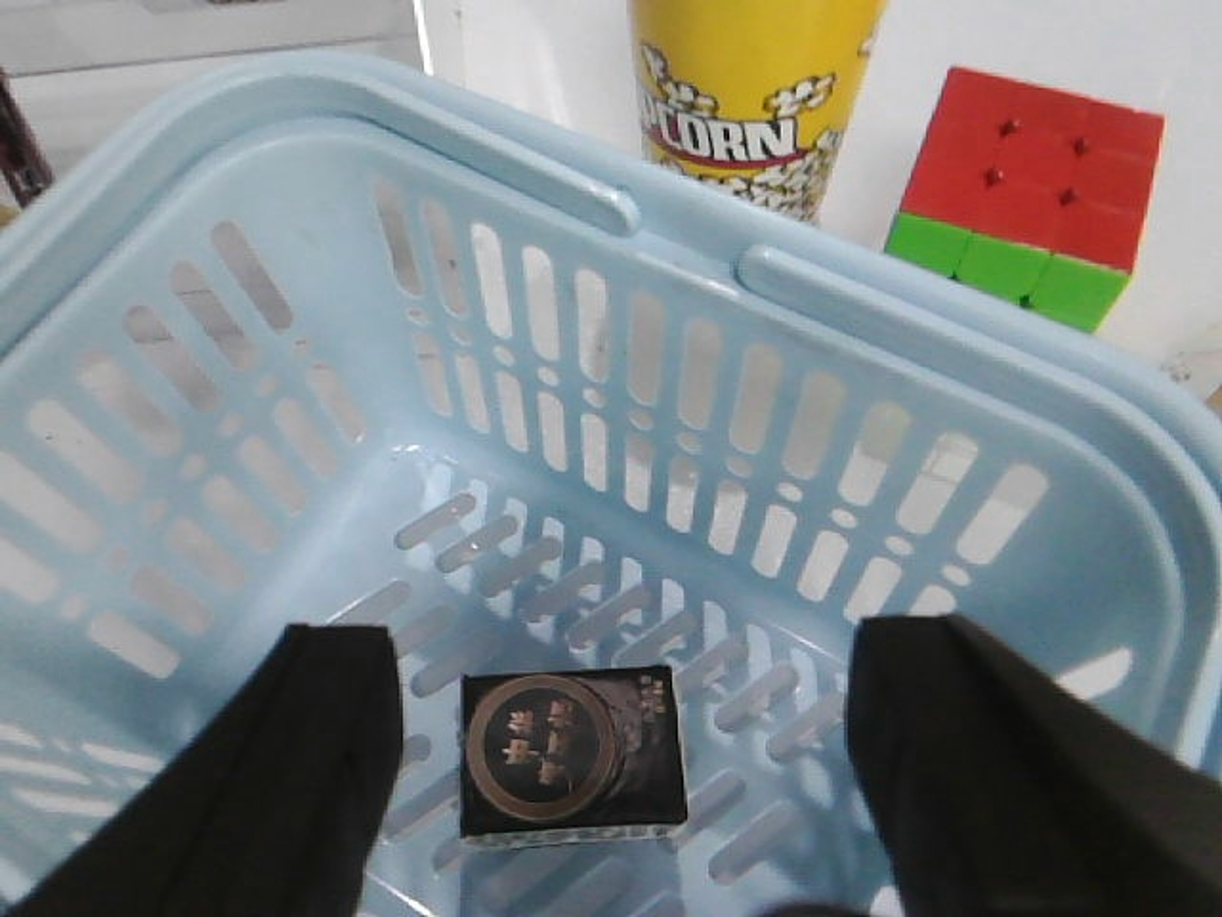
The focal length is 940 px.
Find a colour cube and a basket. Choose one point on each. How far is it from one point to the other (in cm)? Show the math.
Colour cube: pixel (1033, 176), depth ≈ 37.5 cm
Basket: pixel (367, 348), depth ≈ 36.3 cm
Gap in the image plane ≈ 27.0 cm
Depth gap = 37.5 − 36.3 = 1.2 cm
Distance = √(gap in the image plane² + depth gap²) = √(27.0² + 1.2²) = 27.0 cm
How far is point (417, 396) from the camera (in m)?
0.400
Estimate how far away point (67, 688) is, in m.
0.294
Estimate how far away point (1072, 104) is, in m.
0.392
